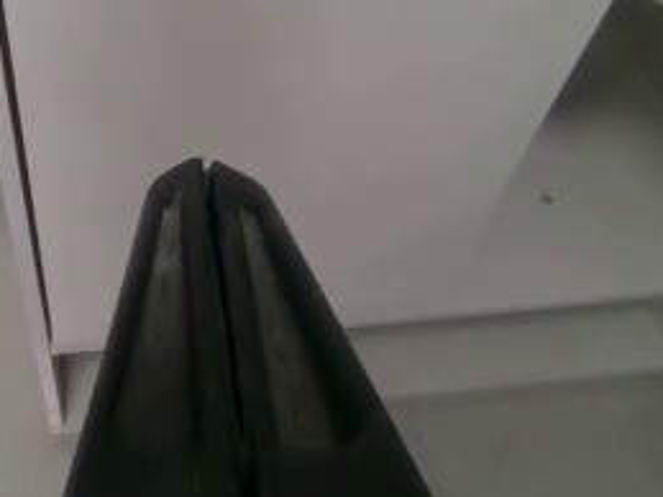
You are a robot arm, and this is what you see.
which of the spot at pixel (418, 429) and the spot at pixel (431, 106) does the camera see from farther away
The spot at pixel (418, 429)
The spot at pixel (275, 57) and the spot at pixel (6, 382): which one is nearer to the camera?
The spot at pixel (275, 57)
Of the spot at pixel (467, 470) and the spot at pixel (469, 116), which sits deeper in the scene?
The spot at pixel (467, 470)
